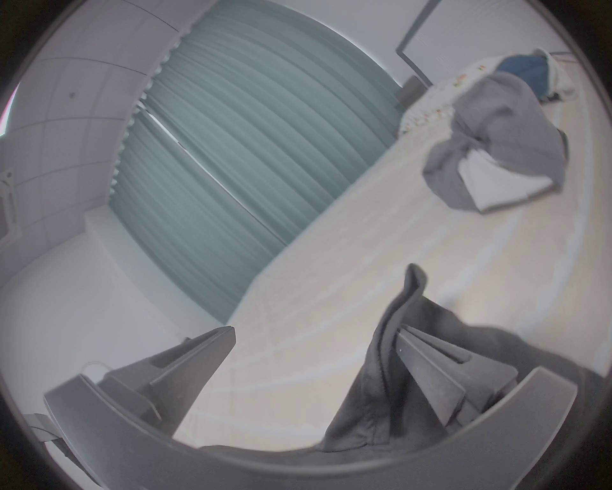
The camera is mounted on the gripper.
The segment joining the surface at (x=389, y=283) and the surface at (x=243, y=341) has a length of 514 millimetres.
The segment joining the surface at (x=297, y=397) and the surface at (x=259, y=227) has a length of 1430 millimetres.
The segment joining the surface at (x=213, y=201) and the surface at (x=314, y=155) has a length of 1019 millimetres.
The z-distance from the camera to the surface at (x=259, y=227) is 1494 millimetres.
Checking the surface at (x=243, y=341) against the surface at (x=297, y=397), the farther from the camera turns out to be the surface at (x=243, y=341).
